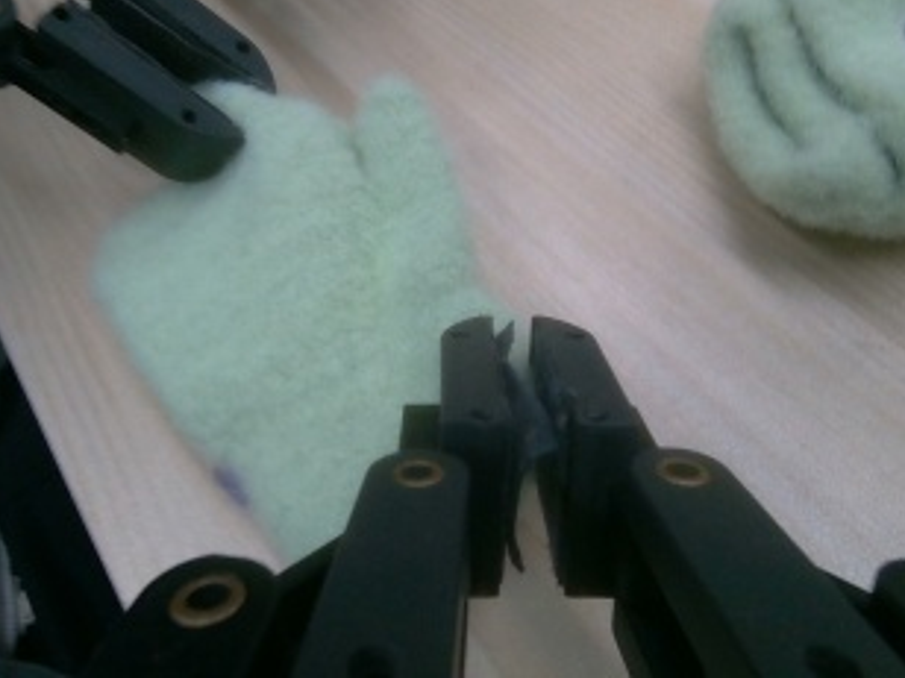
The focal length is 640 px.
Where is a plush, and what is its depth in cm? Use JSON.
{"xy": [286, 277], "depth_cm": 11.3}
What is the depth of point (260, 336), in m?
0.103
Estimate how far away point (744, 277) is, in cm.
12.9
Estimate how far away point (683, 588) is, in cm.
5.5
